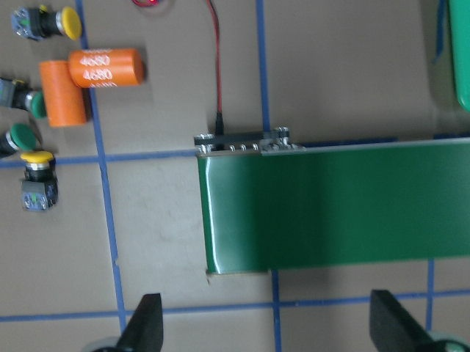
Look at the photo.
Q1. distance camera the long dark green conveyor belt
(in inches) A rough figure will do.
A1. 16 inches

Q2. Identify whether the long dark green conveyor belt is left or right of the gripper in the image.
A2. right

Q3. How far off is the yellow button at pixel (42, 157) from the hand's fingertips, in inches? A rough figure will do.
A3. 16 inches

Q4. Tell me whether the jaws would still fall short of the orange cylinder at pixel (100, 67) once pushed 20 inches along their axis. Yes or no?
A4. no

Q5. What vertical jog, in the gripper frame, puts the fingertips in line with the orange cylinder at pixel (100, 67), in inches? A rough figure will do.
A5. up: 6 inches

Q6. In image terms, is the orange cylinder at pixel (100, 67) left of the end effector? Yes or no?
A6. yes

